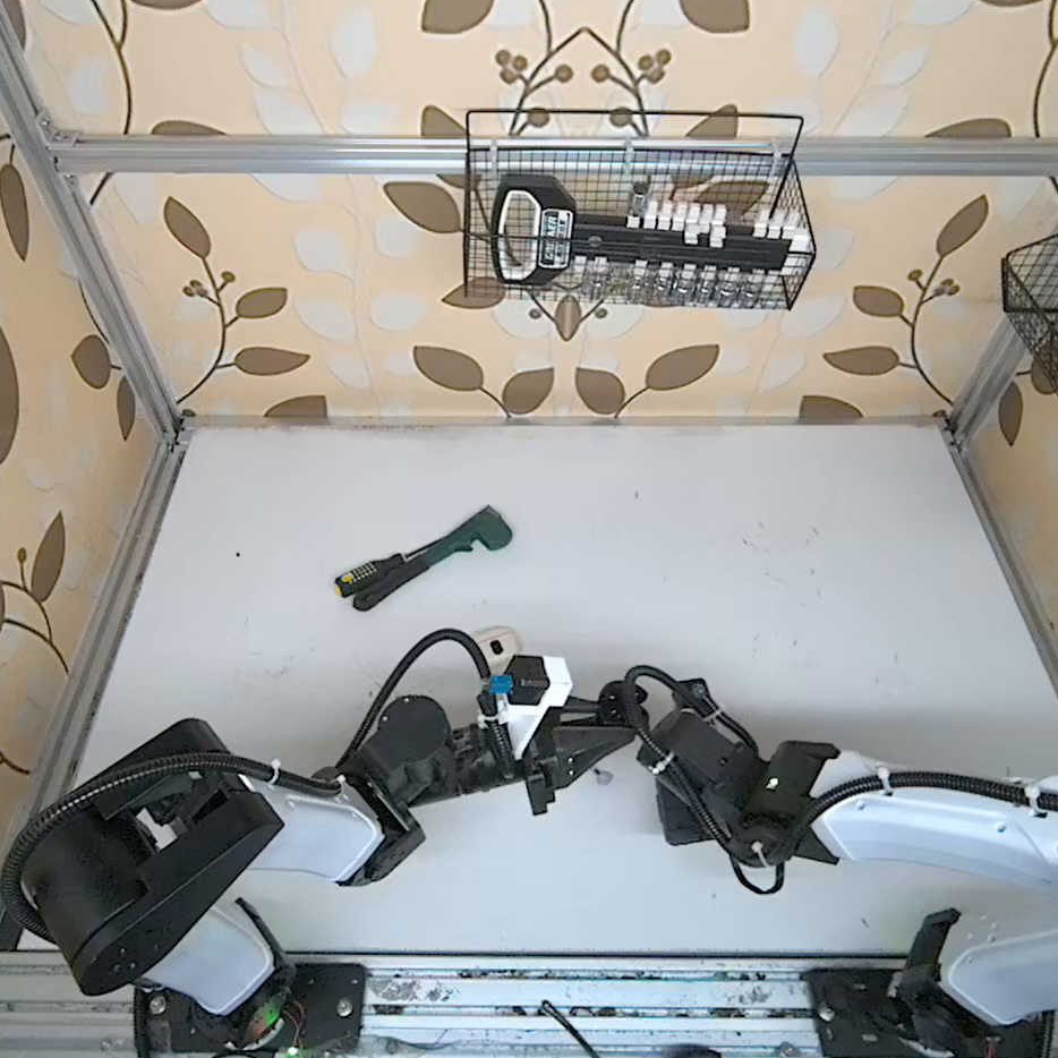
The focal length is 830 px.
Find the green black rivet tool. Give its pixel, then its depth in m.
(488, 531), 1.086 m
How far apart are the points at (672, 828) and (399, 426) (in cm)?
69.0
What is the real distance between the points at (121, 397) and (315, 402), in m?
0.262
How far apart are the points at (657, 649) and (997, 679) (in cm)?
39.2
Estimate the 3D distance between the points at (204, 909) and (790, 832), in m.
0.386
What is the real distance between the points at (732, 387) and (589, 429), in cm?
21.6
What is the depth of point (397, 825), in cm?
67.2
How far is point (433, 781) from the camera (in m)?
0.675
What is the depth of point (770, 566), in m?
1.063
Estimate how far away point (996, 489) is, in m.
1.208
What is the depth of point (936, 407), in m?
1.244
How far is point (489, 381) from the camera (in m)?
1.212
